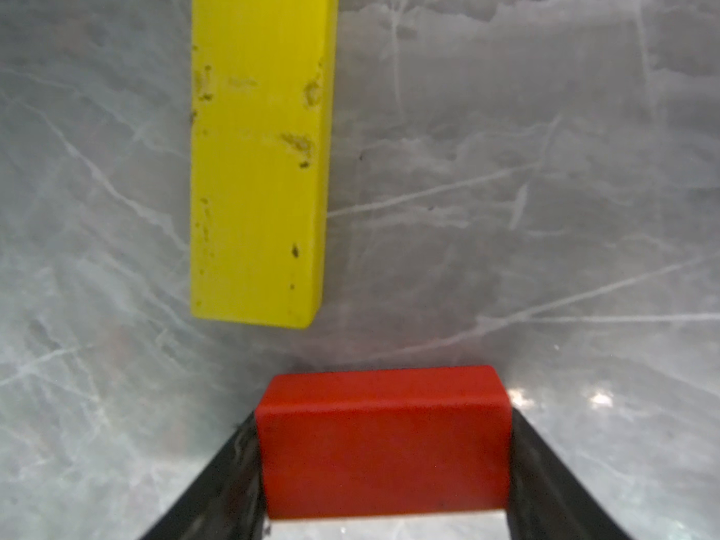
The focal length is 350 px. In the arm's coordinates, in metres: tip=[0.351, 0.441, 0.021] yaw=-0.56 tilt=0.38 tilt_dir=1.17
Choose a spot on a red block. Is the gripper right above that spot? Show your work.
Red block: pixel (382, 441)
Going straight down, the gripper lands at: (373, 428)
Error right in the image ≈ 0.004 m
Error up in the image ≈ 0.007 m, after correcting for the viewing angle (in raw pixels, the point is below the landing spot)
Image right, in the arm's axes = (cos(yaw), sin(yaw)) = (cos(-0.56), sin(-0.56)) = (0.847, -0.531)
Image up, in the arm's axes = (-sin(yaw), cos(yaw)) = (0.531, 0.847)
Move = error right · image right + error up · image up = 0.004 · (0.847, -0.531) + 0.007 · (0.531, 0.847) = (0.007, 0.004) m
Goal = tip + move = (0.351, 0.441) + (0.007, 0.004) = (0.358, 0.445) m
Distance to move = √(0.007² + 0.004²) = 0.008 m
Lined up (within 0.02 m)? 0.008 < 0.02, so yes
